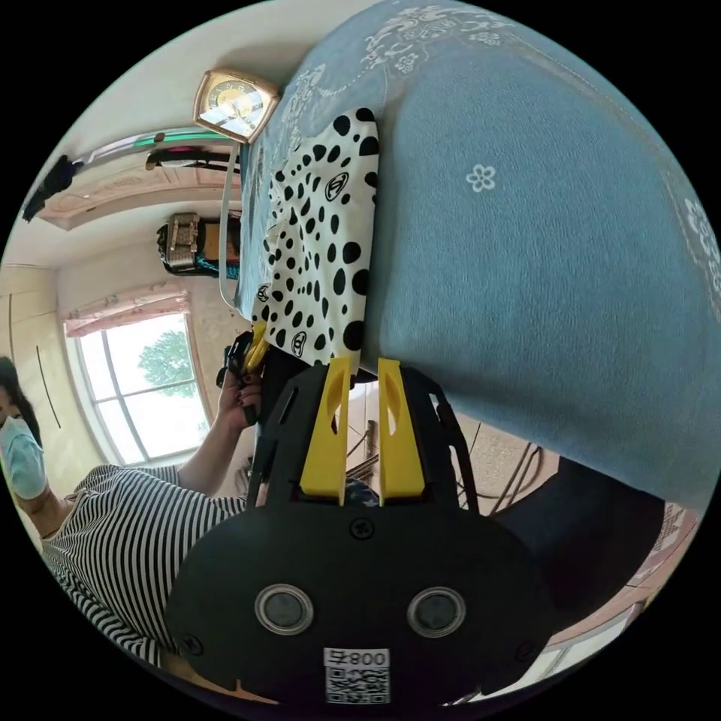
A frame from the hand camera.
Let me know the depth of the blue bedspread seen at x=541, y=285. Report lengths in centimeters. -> 9
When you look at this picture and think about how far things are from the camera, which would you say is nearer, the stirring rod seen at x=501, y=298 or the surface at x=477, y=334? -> No stirring rod in view.
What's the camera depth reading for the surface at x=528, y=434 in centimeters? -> 12
